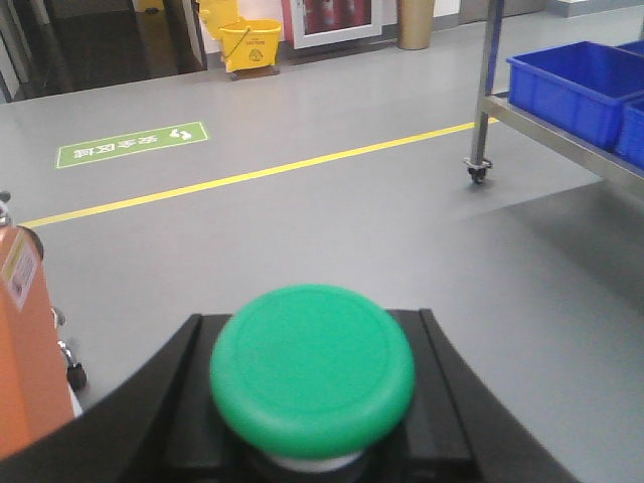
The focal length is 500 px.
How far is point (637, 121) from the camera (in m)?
1.322
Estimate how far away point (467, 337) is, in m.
1.415
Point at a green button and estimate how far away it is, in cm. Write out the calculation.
Pixel: (312, 364)
Edge pixels: (211, 371), (414, 371)
Apparent span = 414 - 211 = 203 px
Physical span ≈ 3.6 cm
Depth = focal length · physical span / apparent span = 500 · 3.6 / 203 = 8.9 cm
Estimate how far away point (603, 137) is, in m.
1.438
